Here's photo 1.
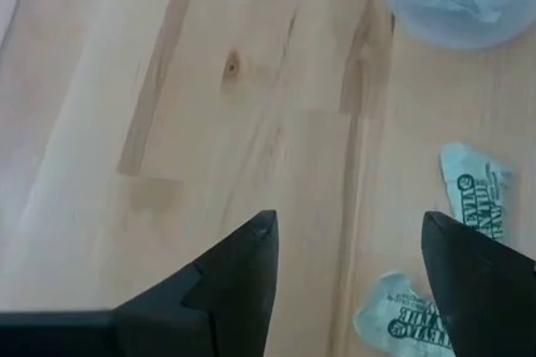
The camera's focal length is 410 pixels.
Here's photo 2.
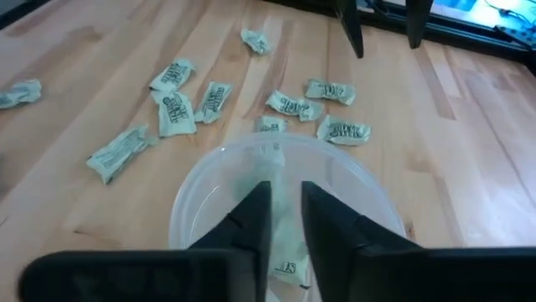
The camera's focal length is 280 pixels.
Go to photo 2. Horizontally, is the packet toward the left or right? Left.
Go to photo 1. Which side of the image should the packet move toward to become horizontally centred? Left.
